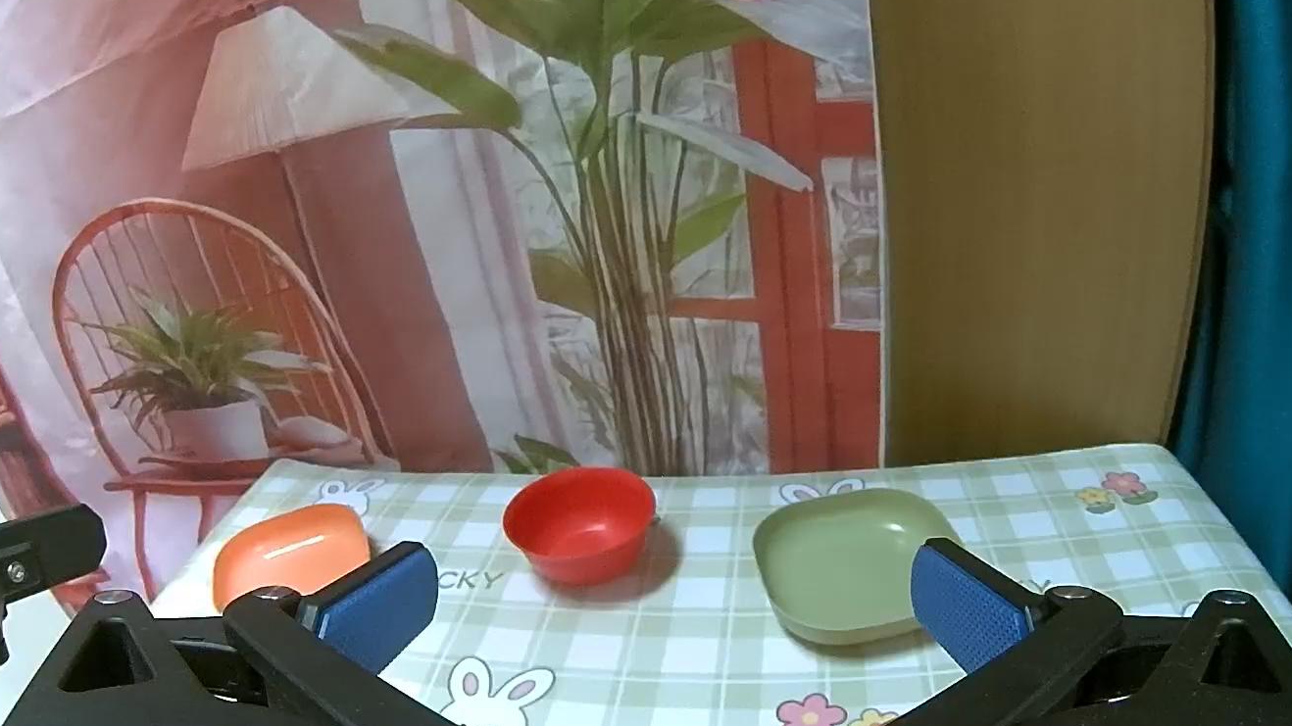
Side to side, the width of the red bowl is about 11.6 centimeters.
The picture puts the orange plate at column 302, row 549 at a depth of 59.5 centimeters.
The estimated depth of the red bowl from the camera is 61.0 centimeters.
